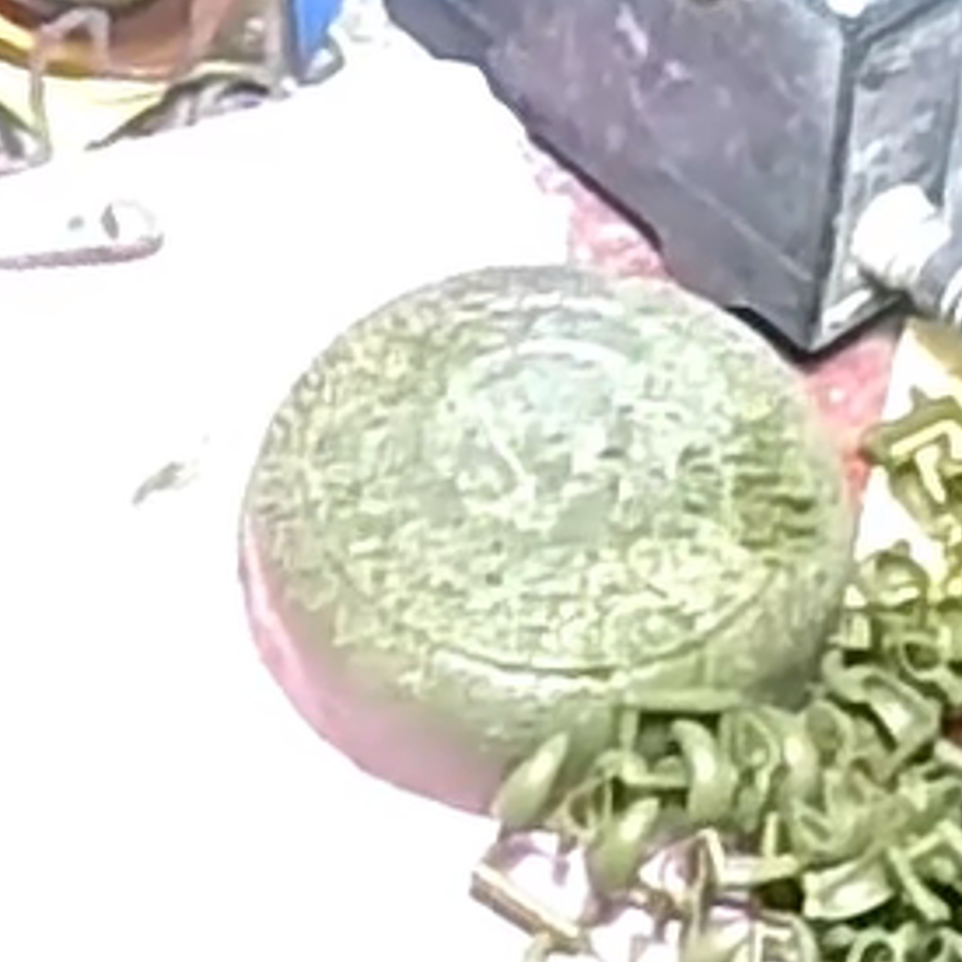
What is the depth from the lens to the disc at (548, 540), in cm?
38.9
